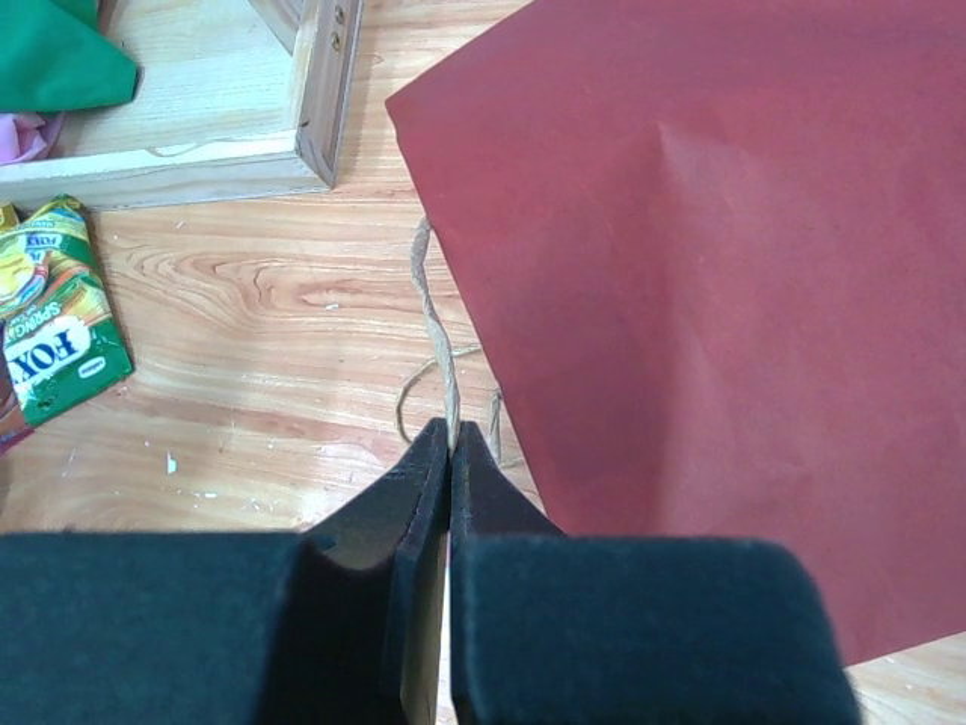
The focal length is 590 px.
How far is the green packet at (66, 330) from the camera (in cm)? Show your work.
Real size ≈ 17.3 cm
Edges: (66, 197), (66, 410)
Size in pixels = 410 - 197 = 213 px
Depth = focal length · real size / size in pixels = 590 · 17.3 / 213 = 47.9 cm
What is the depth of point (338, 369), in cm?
39.5
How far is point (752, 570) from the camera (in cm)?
3.3
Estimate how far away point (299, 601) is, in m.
0.034
